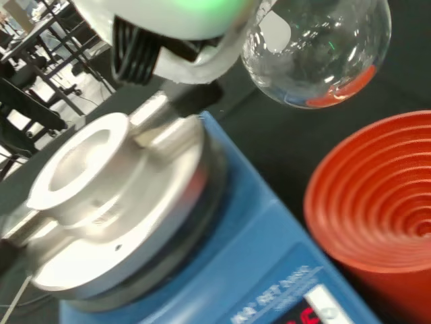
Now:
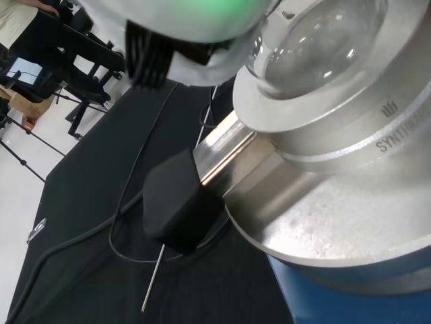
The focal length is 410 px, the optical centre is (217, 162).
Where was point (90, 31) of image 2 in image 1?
[31, 87]
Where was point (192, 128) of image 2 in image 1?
hidden
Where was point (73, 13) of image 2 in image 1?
[17, 69]
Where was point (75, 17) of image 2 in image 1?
[17, 73]
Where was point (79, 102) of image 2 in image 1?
[8, 157]
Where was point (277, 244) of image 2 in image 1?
[40, 278]
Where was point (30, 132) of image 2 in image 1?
out of view
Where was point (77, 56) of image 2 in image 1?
[13, 111]
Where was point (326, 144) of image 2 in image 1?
[69, 219]
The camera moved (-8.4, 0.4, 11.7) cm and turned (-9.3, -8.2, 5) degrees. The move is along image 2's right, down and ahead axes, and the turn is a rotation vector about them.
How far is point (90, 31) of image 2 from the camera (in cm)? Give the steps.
Same point in image 1: (31, 87)
Lens distortion: small
Corrected for the turn = (31, 87) rotated by (9.3, 8.2, -5) degrees = (84, 36)
Disparity in x = 84 − 90 = -6 px, too small to triangulate
Depth by eye ≈ 331.8 cm
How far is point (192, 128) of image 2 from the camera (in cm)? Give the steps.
Same point in image 1: hidden, so can't triangulate
Depth by eye ≈ 44.6 cm
